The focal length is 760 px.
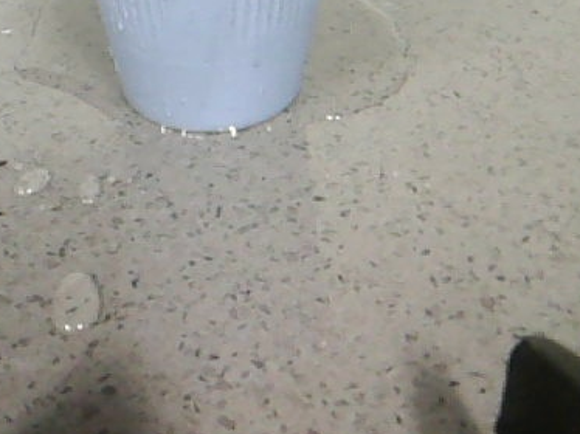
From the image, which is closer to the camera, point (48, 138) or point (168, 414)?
point (168, 414)

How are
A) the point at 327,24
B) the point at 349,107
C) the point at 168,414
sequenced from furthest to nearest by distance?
1. the point at 327,24
2. the point at 349,107
3. the point at 168,414

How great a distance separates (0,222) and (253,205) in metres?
0.063

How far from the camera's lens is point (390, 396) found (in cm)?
14.9

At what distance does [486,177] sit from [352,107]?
0.047m

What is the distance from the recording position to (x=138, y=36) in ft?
0.656

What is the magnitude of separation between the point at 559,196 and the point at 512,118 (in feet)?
0.119

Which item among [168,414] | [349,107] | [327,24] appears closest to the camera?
[168,414]

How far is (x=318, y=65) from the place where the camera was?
0.249m

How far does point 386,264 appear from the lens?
17.7cm

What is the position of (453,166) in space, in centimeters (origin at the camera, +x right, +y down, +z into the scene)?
(4.4, -1.4, 20.8)

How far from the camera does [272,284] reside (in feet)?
0.559

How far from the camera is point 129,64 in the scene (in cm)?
21.1

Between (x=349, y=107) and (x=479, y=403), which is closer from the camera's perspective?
(x=479, y=403)

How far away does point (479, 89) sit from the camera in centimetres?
23.9

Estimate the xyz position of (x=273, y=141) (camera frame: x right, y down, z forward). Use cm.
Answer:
(-0.5, -2.1, 21.5)

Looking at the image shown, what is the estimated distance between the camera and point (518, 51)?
0.850 feet

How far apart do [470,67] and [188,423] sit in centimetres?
15.9

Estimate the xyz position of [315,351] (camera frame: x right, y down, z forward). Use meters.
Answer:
(0.005, 0.027, 0.156)

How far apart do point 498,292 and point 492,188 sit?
0.038 m

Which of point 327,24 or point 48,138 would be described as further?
point 327,24

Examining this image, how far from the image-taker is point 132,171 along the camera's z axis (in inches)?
7.96

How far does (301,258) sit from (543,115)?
96mm
